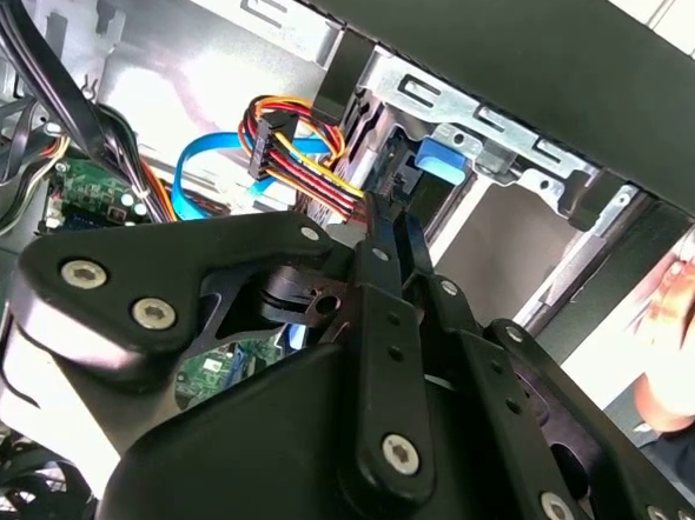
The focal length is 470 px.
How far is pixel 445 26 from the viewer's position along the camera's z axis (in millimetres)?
119

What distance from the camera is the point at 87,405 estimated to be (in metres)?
0.067

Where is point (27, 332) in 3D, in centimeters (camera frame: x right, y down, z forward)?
(-4.8, 1.1, 7.0)

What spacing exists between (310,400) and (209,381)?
0.346 m

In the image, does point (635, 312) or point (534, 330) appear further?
point (635, 312)

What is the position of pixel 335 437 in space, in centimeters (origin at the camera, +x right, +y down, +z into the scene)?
(-0.2, 2.8, 7.3)

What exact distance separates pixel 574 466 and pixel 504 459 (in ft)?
0.126

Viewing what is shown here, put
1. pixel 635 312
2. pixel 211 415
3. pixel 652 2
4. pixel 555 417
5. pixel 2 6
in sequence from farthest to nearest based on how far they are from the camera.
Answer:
pixel 635 312, pixel 652 2, pixel 2 6, pixel 555 417, pixel 211 415

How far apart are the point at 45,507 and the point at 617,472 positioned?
0.381 m

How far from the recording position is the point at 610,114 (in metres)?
0.132

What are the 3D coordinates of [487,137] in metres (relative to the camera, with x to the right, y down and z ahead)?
(0.042, -0.037, 0.140)

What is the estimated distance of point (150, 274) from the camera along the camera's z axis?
7.9cm

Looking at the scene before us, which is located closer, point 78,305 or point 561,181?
point 78,305

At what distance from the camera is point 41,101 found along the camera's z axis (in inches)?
6.73

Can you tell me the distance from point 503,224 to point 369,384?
0.648ft

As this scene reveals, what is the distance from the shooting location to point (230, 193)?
0.992ft

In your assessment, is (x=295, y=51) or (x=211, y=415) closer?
(x=211, y=415)

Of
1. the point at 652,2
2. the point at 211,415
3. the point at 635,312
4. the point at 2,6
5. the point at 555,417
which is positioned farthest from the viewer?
the point at 635,312

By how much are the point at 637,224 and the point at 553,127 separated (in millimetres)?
49

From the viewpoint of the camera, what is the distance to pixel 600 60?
0.408 feet

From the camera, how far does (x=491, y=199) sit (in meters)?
0.272

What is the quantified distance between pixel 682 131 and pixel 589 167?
2.6cm

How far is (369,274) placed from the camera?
4.34 inches
